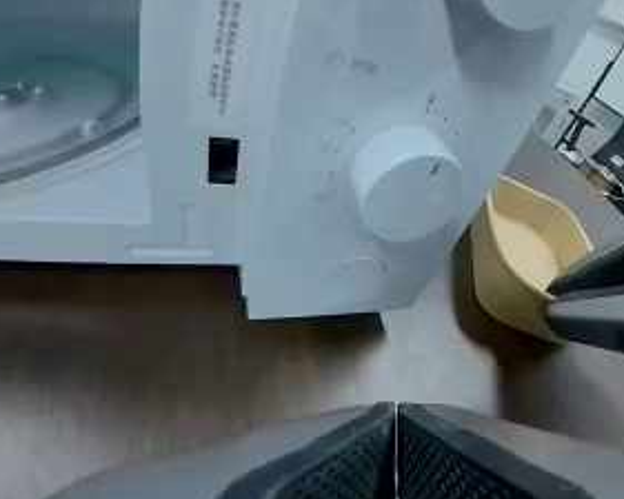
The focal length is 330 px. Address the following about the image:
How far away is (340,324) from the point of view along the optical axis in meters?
0.193

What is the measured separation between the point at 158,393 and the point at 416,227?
0.137 meters

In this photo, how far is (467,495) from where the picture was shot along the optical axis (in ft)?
0.206

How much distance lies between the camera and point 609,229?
1.248 feet

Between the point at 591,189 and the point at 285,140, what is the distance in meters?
0.651

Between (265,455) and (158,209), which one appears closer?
(265,455)

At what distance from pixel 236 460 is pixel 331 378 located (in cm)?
10.6

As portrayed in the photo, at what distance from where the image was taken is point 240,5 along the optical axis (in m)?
0.093

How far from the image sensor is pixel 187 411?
0.148 metres

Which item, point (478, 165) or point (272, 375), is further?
point (272, 375)

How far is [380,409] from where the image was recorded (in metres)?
0.104

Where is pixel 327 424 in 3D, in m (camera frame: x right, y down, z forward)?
(0.003, 0.050, 0.091)

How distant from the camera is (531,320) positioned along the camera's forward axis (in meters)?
0.195

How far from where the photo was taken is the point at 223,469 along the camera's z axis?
0.216 feet

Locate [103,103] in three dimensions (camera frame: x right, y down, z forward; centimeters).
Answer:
(-15.6, -10.3, 22.5)

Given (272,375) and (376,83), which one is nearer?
(376,83)
